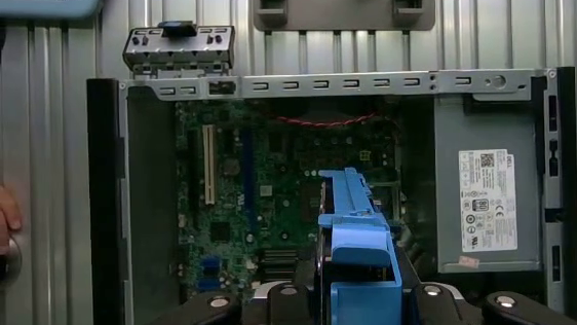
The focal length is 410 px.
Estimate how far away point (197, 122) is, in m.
0.450
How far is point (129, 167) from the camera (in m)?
0.305
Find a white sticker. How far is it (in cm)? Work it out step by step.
Pixel: (487, 197)
Opposite edges: (486, 150), (489, 251)
Apparent span = sqrt((489 - 486)^2 + (251 - 150)^2) = 101 px
Physical span: about 7.7 cm
Distance from the camera = focal length * physical span / apparent span = 410 * 7.7 / 101 = 31.3 cm
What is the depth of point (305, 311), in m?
0.100
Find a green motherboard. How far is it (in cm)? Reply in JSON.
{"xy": [267, 193], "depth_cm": 44.9}
